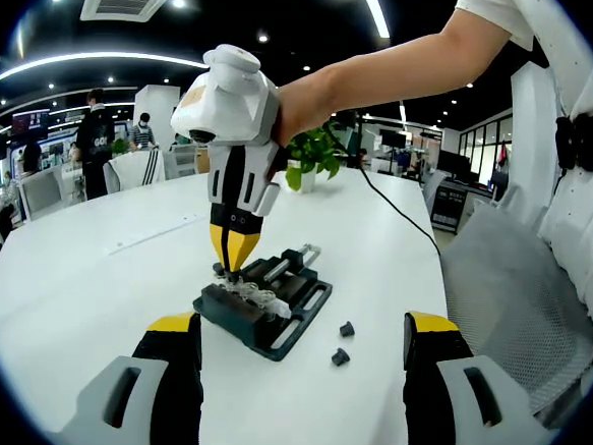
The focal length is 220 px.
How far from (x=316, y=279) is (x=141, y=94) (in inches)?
249.70

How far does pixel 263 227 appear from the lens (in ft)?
1.674

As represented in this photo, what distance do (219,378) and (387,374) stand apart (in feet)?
0.558

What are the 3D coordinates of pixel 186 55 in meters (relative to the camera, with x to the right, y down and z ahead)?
(-2.280, -3.448, 2.985)

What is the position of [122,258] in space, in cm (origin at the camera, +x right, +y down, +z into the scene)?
(-34.1, 7.0, 31.4)

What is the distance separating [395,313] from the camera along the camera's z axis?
25.9 centimetres

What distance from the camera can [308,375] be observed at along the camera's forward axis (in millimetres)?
173

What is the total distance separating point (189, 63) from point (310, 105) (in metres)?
5.122

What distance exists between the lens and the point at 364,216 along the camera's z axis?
2.128 ft

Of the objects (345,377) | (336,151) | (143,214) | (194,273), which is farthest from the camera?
(336,151)

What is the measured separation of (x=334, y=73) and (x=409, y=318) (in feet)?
0.711

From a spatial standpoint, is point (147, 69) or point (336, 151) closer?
point (336, 151)

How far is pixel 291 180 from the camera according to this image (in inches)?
31.59

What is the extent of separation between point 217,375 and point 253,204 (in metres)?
0.172

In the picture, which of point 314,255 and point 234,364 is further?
point 314,255

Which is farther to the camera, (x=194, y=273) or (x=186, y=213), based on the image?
(x=186, y=213)

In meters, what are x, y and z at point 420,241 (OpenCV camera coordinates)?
(0.323, 0.050, 0.492)

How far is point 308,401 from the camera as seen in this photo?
0.472 feet

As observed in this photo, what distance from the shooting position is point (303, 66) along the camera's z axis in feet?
13.650

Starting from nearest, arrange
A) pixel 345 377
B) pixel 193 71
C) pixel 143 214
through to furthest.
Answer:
pixel 345 377
pixel 143 214
pixel 193 71

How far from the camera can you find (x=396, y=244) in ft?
1.529

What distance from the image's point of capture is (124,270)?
0.929ft

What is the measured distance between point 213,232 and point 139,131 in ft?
14.309
